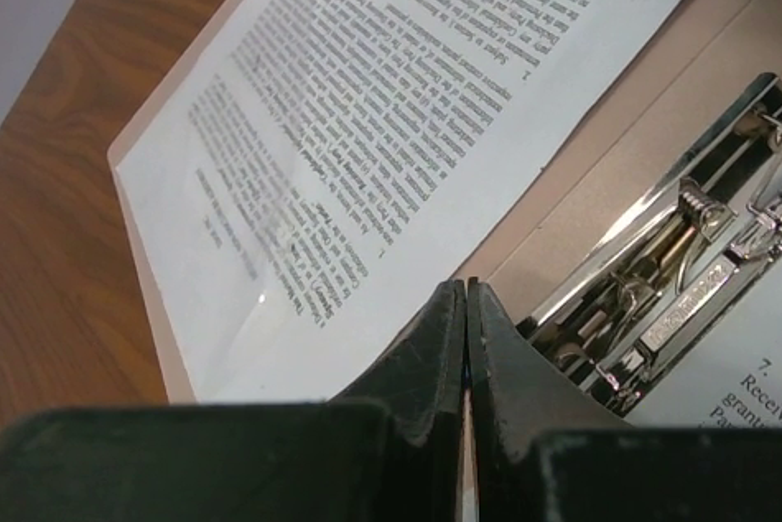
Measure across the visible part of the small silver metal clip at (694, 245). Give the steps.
Physical size ≈ 3.5 cm
Opposite edges: (644, 196), (743, 293)
Size in the image = sqrt((743 - 644)^2 + (293 - 196)^2) = 139 px
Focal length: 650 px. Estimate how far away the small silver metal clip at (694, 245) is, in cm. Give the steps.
Depth = focal length * physical size / size in the image = 650 * 3.5 / 139 = 16.4 cm
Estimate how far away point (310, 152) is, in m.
0.279
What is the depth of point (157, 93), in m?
0.387
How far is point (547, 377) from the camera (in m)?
0.090
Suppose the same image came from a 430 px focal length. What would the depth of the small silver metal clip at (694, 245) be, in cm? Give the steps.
Depth = focal length * physical size / size in the image = 430 * 3.5 / 139 = 10.8 cm
